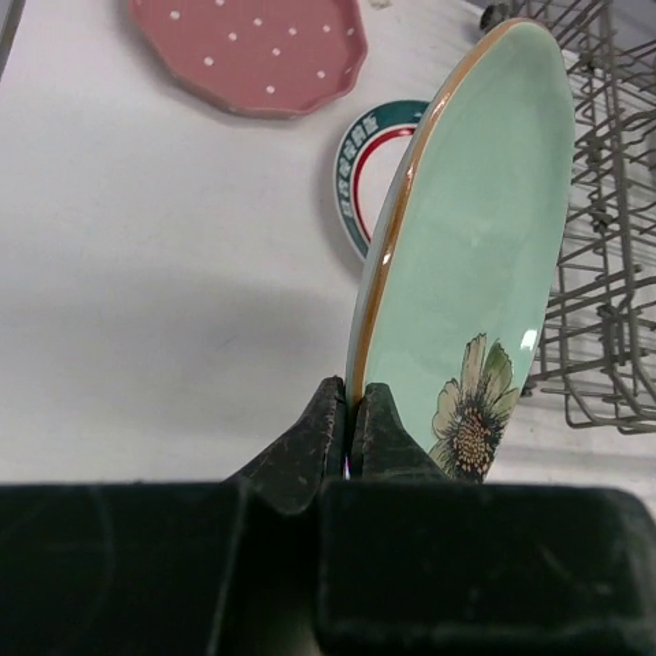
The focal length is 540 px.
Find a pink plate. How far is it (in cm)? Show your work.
Pixel: (260, 58)
Endpoints: (161, 58), (364, 58)
Span in pixels = 364 - 161 = 203 px
True span: about 16.7 cm
Distance = focal length * true span / span in pixels = 540 * 16.7 / 203 = 44.4 cm
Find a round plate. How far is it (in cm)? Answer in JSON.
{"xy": [372, 146], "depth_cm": 45.5}
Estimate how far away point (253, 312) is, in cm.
38.6
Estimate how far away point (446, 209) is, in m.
0.186
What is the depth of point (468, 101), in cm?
16.6
